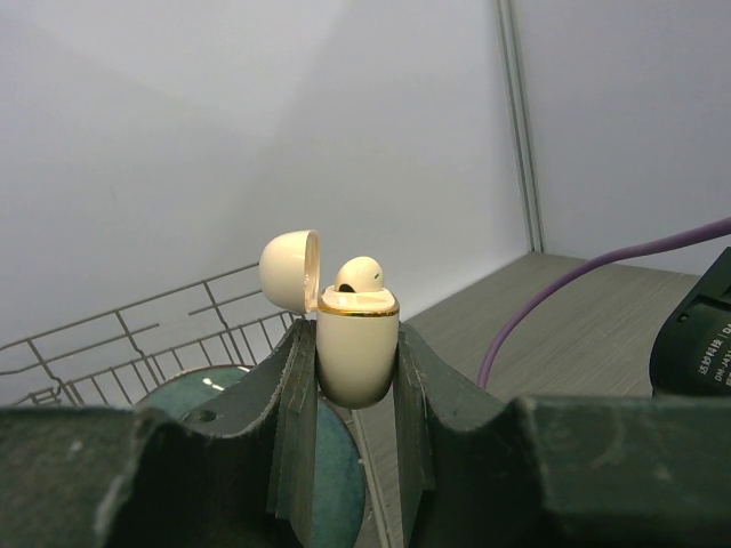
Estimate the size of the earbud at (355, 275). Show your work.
Real size: about 1.2 cm
Opposite edges: (337, 275), (382, 275)
Apparent size = 382 - 337 = 45 px
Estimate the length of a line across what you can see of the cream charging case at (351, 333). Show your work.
Real size: about 5.3 cm
Opposite edges: (292, 233), (386, 391)
Apparent size = sqrt((386 - 292)^2 + (391 - 233)^2) = 184 px
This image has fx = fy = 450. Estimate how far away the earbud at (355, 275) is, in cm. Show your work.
Distance = focal length * real size / apparent size = 450 * 1.2 / 45 = 12.0 cm
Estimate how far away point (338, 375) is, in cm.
11.5
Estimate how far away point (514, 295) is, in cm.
85.7
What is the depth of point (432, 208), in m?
0.919
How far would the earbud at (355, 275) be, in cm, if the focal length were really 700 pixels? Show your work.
Distance = focal length * real size / apparent size = 700 * 1.2 / 45 = 18.7 cm
